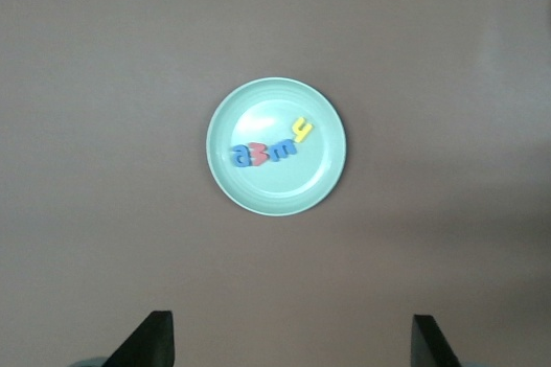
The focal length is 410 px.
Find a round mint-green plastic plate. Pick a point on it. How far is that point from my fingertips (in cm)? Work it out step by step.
Where the fingertips would meet: at (293, 334), depth ≈ 16.4 cm
Round mint-green plastic plate: at (277, 166), depth ≈ 60.7 cm
Ahead = object depth - fingertip depth = 60.7 - 16.4 = 44.3 cm
Right of the fingertips ≈ -5.2 cm
Down from the fingertips ≈ -8.4 cm
Straight-line distance = √(ahead² + right² + down²) = √(44.3² + (-5.2)² + (-8.4)²) = 45.4 cm
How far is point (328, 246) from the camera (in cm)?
63.1
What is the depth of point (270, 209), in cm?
60.1
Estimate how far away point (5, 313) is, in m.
0.637
